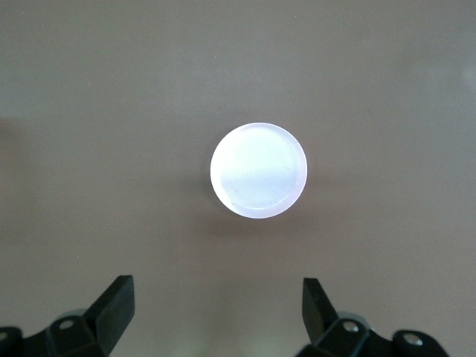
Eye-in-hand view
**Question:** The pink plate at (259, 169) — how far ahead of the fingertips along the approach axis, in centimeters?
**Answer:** 40.7 centimeters

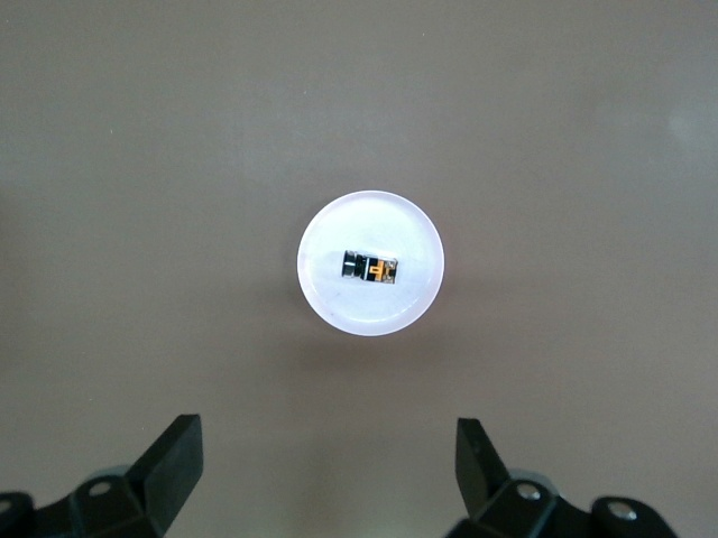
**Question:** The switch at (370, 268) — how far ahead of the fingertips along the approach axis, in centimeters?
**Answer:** 37.2 centimeters

